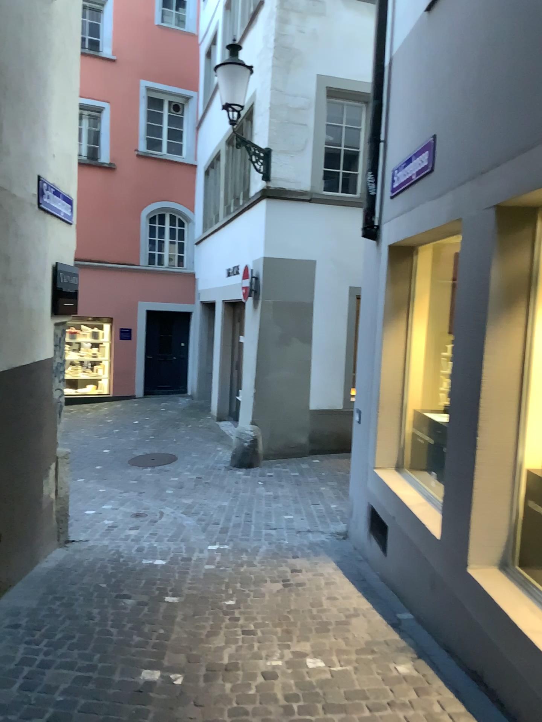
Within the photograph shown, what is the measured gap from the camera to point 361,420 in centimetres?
479

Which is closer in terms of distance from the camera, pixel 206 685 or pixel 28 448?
pixel 206 685

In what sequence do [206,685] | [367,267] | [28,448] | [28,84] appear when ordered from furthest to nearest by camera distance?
[367,267], [28,448], [28,84], [206,685]

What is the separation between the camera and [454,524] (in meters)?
2.98

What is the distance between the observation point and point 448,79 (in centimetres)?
333

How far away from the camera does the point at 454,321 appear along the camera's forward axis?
10.2 feet

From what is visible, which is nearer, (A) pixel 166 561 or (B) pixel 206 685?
(B) pixel 206 685

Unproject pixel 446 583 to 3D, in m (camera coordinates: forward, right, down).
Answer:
(3.02, 0.89, 1.16)

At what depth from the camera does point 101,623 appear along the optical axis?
3.33 metres

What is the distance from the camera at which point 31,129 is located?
3801 mm

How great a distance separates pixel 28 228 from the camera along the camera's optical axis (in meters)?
3.91

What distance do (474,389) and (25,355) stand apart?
2872mm

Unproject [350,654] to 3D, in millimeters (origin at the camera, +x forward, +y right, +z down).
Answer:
(2990, 399, 1502)

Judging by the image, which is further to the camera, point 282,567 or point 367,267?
point 367,267

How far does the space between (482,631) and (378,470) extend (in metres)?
2.02

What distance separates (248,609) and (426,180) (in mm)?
2806

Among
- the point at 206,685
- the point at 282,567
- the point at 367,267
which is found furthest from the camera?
the point at 367,267

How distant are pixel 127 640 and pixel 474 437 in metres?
2.07

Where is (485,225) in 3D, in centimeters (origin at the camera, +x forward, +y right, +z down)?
(283, 102, -60)

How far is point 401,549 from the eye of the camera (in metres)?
3.80

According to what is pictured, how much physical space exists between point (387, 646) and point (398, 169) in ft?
9.72

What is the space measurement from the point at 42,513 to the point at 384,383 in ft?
9.12

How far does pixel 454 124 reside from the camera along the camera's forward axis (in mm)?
3207
